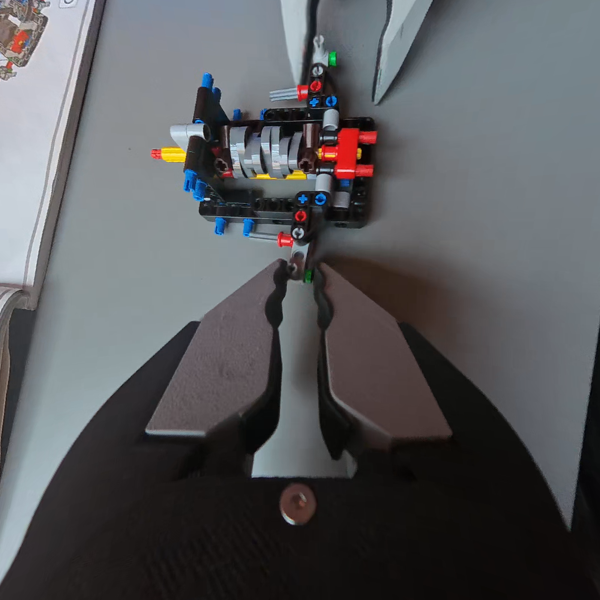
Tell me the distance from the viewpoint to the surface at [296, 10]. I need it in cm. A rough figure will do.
14 cm.
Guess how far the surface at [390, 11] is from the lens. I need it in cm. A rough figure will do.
13 cm.
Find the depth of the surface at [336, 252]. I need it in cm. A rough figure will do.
15 cm.
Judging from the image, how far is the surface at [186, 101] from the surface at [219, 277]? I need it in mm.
112 mm.
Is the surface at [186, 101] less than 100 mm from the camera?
No.
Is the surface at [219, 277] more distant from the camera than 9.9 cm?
Yes.
